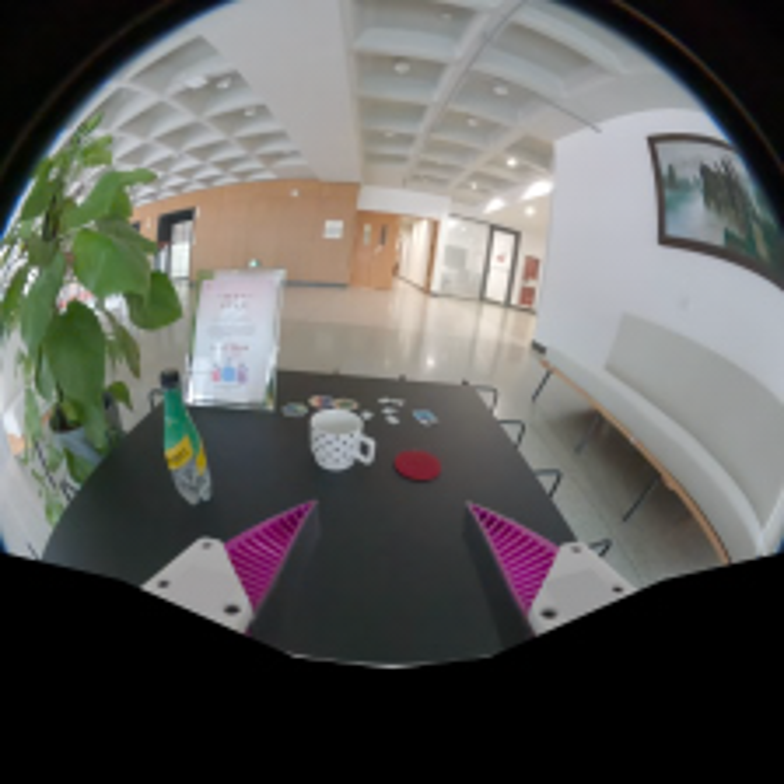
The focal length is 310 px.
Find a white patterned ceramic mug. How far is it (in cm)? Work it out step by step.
Pixel: (337, 439)
Edge pixels: (313, 441), (372, 441)
Span in pixels = 372 - 313 = 59 px
True span ~ 10.0 cm
Depth = focal length * true span / span in pixels = 310 * 10.0 / 59 = 52.5 cm
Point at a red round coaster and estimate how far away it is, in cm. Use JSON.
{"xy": [421, 467], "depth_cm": 56.3}
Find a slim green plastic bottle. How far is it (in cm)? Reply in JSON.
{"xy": [183, 446], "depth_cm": 33.4}
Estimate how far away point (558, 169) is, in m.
2.584
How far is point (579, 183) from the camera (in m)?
2.251
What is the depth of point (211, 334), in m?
0.636
